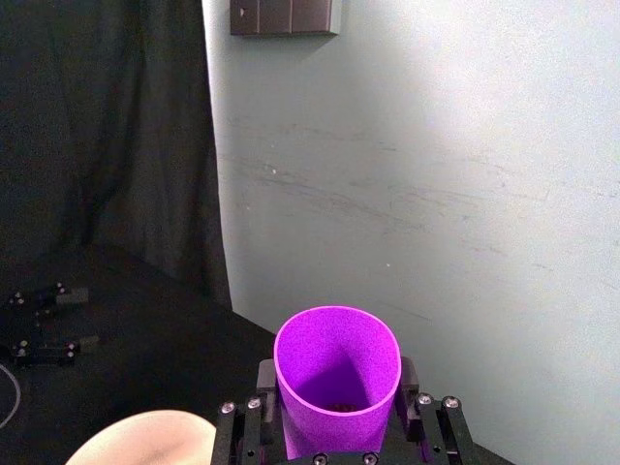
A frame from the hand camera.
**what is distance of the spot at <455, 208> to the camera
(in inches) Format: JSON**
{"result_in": 26.8}

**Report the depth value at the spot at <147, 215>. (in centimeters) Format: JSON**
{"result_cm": 94.9}

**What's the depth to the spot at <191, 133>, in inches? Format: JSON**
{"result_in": 35.5}

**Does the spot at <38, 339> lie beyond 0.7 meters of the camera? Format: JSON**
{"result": false}

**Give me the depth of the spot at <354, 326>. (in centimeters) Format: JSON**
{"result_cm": 16.6}

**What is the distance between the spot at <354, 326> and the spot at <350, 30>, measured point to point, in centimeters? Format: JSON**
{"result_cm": 69.2}

